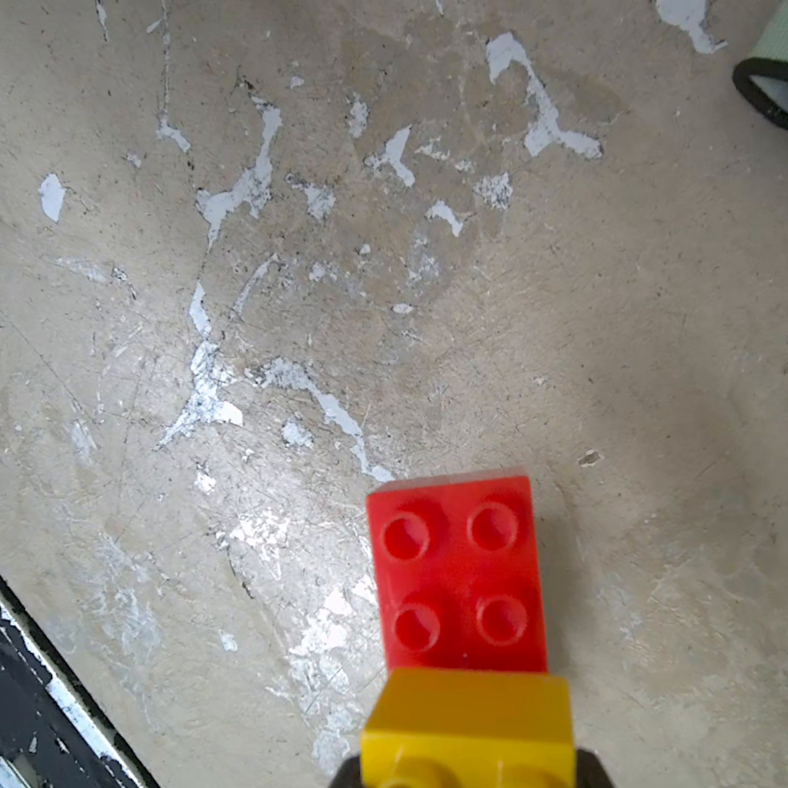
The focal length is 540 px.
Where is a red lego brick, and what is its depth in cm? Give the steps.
Pixel: (452, 527)
Edges: (376, 585), (537, 569)
Size in the image = √((537 - 376)² + (585 - 569)²) = 162 px
Physical size ≈ 3.1 cm
Depth = focal length · physical size / size in the image = 540 · 3.1 / 162 = 10.3 cm
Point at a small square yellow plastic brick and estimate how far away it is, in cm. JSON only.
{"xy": [468, 737], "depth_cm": 7.9}
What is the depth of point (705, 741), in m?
0.244
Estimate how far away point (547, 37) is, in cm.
21.7
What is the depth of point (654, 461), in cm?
23.2
